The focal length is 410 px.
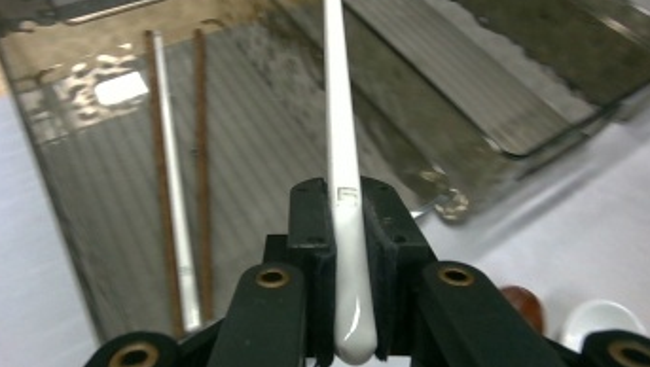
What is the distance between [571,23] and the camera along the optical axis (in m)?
0.296

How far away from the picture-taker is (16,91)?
0.627 feet

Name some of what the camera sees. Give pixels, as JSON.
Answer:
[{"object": "white chopstick", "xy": [334, 99]}]

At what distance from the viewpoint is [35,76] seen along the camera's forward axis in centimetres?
29.0

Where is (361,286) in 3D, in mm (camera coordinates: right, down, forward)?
(7, 21, 84)

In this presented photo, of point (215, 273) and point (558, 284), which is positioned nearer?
point (215, 273)

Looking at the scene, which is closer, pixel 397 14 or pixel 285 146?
pixel 285 146

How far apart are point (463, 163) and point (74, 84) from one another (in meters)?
0.272

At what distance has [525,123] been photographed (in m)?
0.324

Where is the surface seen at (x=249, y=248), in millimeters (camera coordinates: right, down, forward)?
(-44, 38, 238)

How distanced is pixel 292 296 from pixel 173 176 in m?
0.212

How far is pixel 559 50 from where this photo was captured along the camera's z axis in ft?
1.017

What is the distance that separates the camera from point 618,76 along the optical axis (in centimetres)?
28.5

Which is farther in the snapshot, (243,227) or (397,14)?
(397,14)

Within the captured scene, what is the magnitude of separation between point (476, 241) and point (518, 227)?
0.032m

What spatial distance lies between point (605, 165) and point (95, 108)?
370 mm

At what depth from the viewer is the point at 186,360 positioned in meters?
0.061

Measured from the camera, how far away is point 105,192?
246mm
